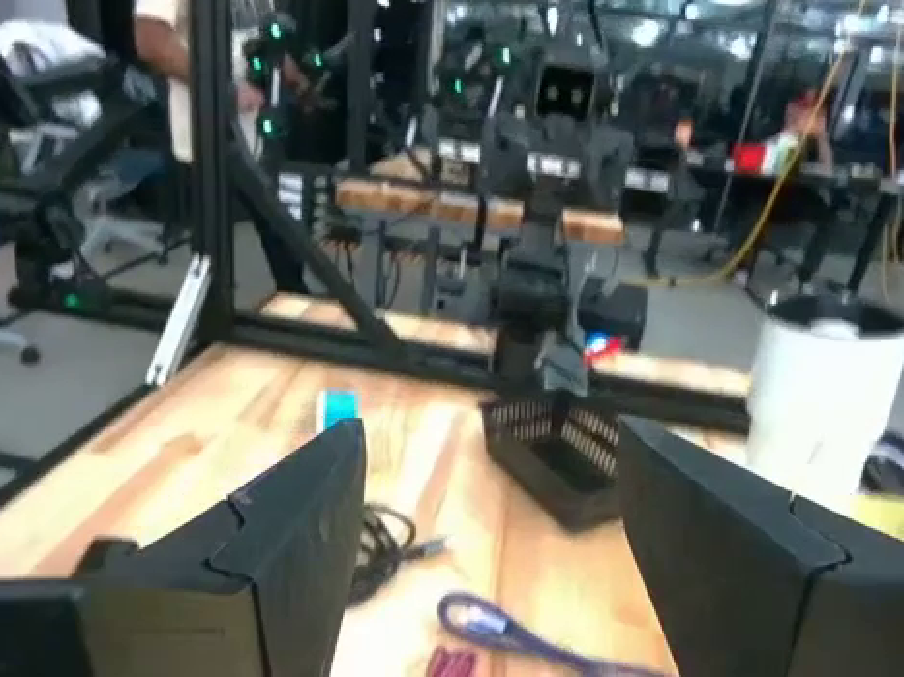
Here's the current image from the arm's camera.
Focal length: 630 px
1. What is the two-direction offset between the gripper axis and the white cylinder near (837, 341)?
right: 0.274m and down: 0.101m
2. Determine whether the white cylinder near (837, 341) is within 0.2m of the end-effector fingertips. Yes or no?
no
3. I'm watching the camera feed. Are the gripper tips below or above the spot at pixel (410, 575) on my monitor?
above
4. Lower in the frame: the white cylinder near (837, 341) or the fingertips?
the fingertips
